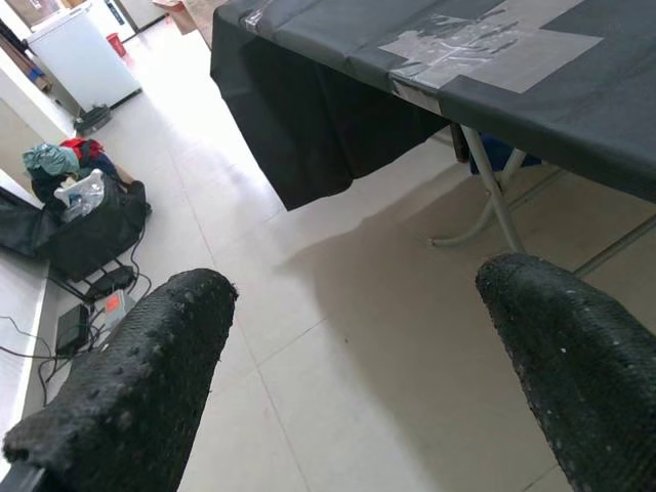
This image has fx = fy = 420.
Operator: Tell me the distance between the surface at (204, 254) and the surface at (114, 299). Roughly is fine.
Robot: It comes to 307 millimeters.
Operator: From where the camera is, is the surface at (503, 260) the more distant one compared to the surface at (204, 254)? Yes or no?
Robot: No.
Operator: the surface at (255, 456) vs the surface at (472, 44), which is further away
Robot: The surface at (255, 456) sits farther back.
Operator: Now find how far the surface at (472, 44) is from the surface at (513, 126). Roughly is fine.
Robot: Straight line: 91 millimeters.
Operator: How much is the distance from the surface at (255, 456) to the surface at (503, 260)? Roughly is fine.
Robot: Straight line: 912 millimeters.
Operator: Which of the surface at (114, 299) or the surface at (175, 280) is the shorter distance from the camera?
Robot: The surface at (175, 280) is the nearer one.
